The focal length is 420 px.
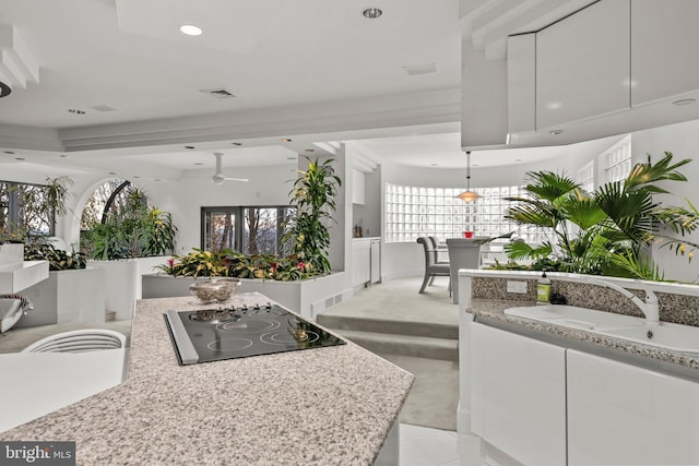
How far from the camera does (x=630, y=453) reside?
1646 mm

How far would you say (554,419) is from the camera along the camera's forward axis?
1958mm

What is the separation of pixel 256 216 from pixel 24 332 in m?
5.33

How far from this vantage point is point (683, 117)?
2.07 metres

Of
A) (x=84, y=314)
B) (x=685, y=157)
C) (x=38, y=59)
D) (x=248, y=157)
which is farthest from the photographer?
(x=248, y=157)

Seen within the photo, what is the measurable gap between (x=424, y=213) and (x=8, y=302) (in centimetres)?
749

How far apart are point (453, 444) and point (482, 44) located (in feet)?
8.18

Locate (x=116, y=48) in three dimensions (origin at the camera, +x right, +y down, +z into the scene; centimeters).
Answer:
(-181, -143, 328)

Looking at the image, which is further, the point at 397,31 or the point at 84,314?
the point at 84,314

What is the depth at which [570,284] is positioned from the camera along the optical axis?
2.49 m

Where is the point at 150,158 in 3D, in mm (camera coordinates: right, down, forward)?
(-3910, -1457, 8289)

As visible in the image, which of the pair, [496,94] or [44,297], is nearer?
[496,94]

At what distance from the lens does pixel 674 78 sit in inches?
68.7

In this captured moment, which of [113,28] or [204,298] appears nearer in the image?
[204,298]

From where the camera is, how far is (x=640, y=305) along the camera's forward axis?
195 cm

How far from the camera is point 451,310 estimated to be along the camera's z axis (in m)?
5.36

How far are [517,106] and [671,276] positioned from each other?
164 cm

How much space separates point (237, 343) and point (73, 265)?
17.8 feet

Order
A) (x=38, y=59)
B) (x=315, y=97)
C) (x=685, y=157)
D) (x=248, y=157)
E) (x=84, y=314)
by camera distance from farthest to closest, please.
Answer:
(x=248, y=157) → (x=84, y=314) → (x=315, y=97) → (x=38, y=59) → (x=685, y=157)

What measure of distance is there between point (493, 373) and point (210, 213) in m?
8.57

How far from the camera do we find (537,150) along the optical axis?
7.25 metres

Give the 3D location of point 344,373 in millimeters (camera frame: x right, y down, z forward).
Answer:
(-13, 383, 1149)

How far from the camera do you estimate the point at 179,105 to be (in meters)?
4.76
